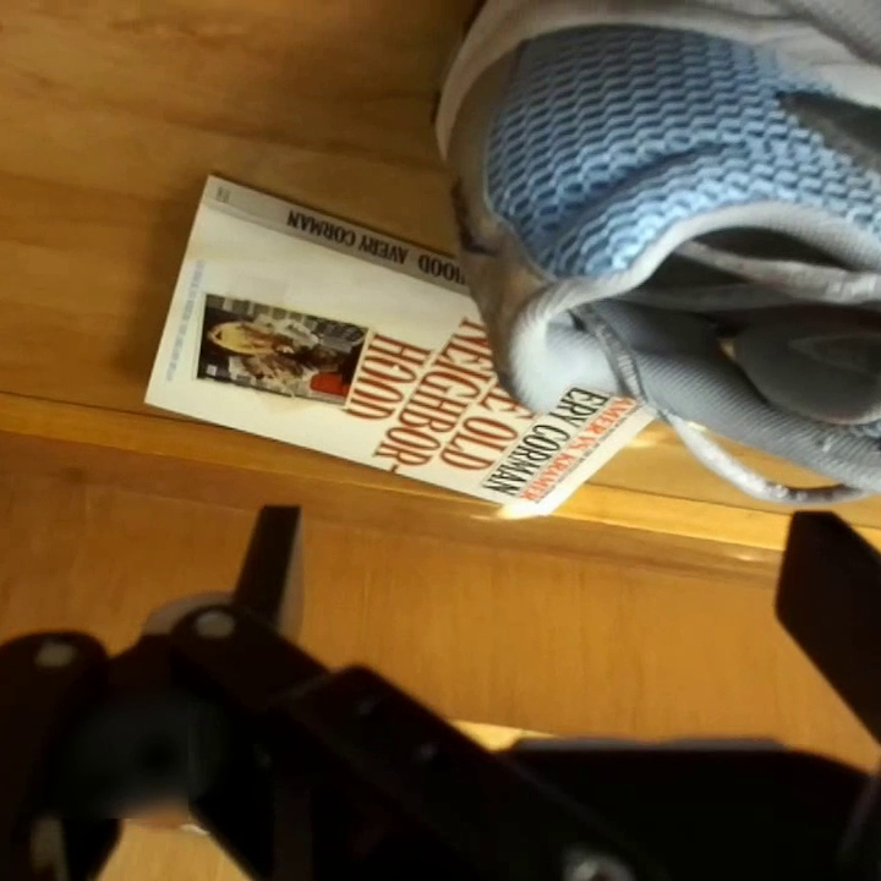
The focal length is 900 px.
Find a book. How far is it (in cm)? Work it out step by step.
Location: (327, 350)
Endpoints: (175, 288), (638, 430)
Apparent size = sqrt((638 - 175)^2 + (430 - 288)^2) = 484 px
Real size: about 17.7 cm
Distance from the camera = focal length * real size / apparent size = 900 * 17.7 / 484 = 32.9 cm
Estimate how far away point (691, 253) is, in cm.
16.6
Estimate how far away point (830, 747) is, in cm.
40.9
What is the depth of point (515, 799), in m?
0.076
